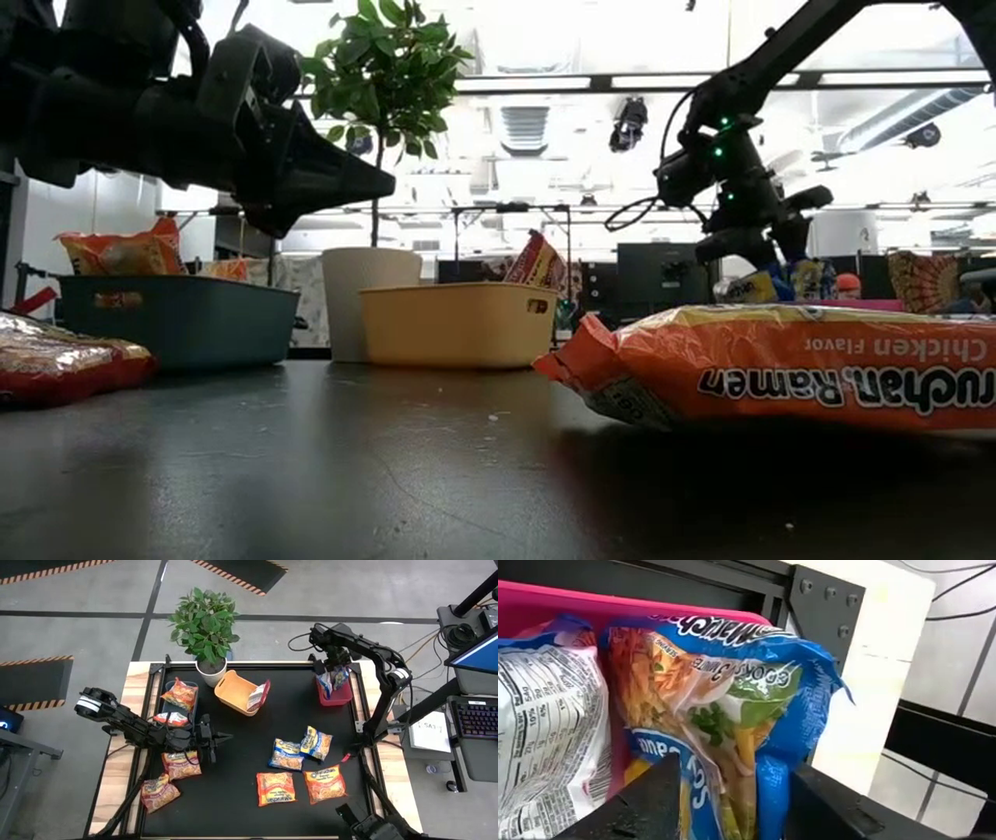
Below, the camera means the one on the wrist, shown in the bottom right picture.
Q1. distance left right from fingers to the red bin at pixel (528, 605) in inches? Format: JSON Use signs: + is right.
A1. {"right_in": -2.9}

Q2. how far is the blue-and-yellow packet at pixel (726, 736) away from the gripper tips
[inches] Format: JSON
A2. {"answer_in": 0.7}

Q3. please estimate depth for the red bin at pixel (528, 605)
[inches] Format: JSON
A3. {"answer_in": 4.8}

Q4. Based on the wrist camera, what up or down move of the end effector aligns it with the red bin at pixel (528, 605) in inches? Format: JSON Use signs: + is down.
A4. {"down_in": -2.0}

